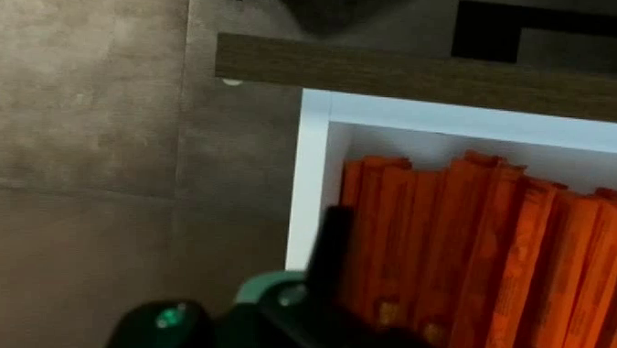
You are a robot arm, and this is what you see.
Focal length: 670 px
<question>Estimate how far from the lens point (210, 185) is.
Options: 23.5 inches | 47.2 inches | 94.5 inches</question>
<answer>47.2 inches</answer>
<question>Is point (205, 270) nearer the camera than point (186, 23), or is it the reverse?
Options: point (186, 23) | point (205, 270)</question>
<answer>point (205, 270)</answer>
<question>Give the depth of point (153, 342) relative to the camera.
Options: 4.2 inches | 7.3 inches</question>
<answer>4.2 inches</answer>
